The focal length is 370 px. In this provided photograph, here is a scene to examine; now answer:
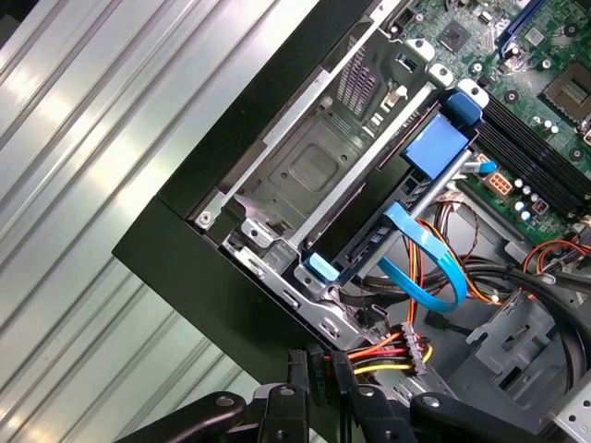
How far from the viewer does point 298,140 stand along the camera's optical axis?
0.337m

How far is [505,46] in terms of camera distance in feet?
1.016

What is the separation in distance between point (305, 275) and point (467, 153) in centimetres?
10.6

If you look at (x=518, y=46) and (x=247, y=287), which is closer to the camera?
(x=247, y=287)

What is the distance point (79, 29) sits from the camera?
0.346m

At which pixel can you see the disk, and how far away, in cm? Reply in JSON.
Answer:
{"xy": [369, 226], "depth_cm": 18.7}

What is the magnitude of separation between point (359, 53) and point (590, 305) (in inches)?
9.35

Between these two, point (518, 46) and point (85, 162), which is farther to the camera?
point (85, 162)

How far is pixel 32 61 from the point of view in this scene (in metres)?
0.348

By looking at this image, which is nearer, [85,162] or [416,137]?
[416,137]

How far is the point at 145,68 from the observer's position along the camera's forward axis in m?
0.346

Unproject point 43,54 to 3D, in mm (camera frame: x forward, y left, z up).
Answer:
(348, 242, 165)

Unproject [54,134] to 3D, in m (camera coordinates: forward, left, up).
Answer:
(0.351, 0.234, 0.090)

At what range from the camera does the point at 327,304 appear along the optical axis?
0.185 meters

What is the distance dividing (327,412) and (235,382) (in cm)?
20.4

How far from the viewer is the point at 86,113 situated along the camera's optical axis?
34.9 centimetres

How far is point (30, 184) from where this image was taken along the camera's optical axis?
0.354 m

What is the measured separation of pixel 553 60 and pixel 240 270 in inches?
13.10
